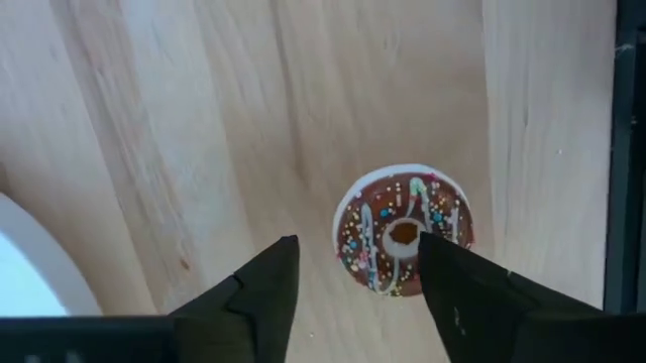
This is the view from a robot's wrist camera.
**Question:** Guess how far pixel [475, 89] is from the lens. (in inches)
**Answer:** Roughly 5 in.

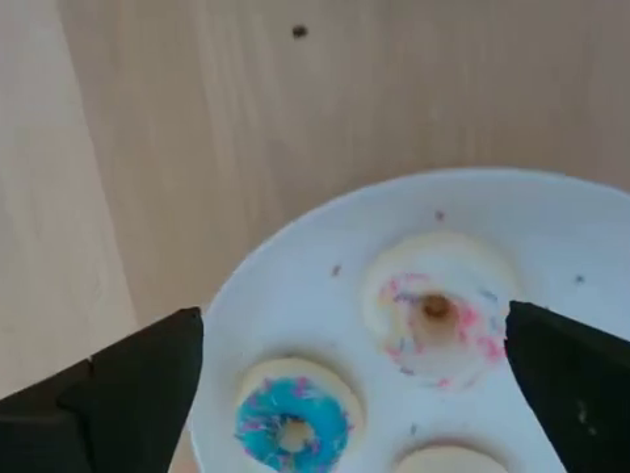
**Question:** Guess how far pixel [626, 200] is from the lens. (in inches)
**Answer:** Roughly 4 in.

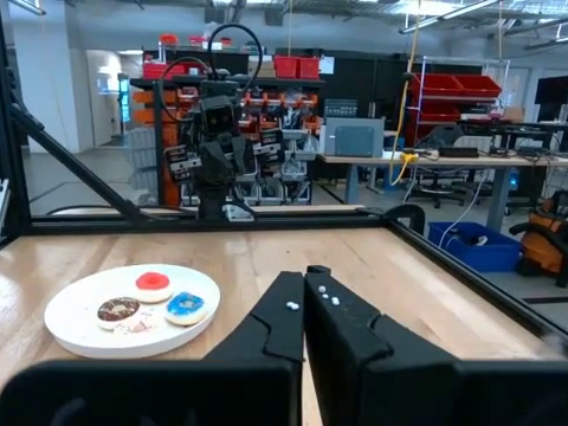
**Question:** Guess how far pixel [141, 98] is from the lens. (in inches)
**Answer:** Roughly 96 in.

